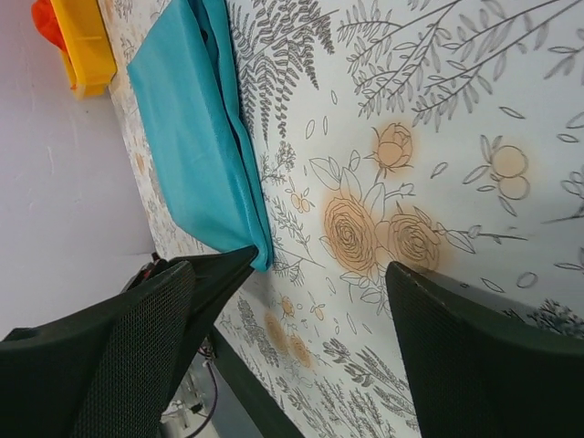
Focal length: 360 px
[request] The gripper must shift which way to line up with the floral sheet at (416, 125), left or right?
[reply] Right
[request] Is the gripper to the left of the teal cloth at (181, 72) in the image? Answer yes or no.
[reply] No
[request] Quick check: fingertips to the teal cloth, along the approach axis, how far? I need it in cm.
[reply] 17.3 cm
